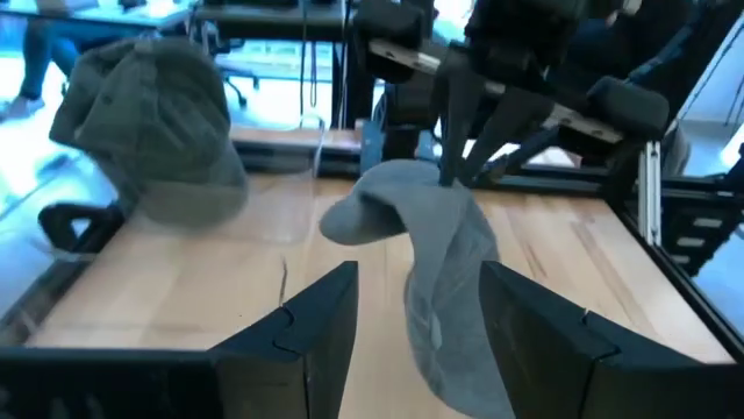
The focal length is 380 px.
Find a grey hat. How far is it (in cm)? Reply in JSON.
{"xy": [143, 116], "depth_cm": 36.5}
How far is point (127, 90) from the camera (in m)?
0.360
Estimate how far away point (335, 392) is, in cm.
8.3
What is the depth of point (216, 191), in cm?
44.1
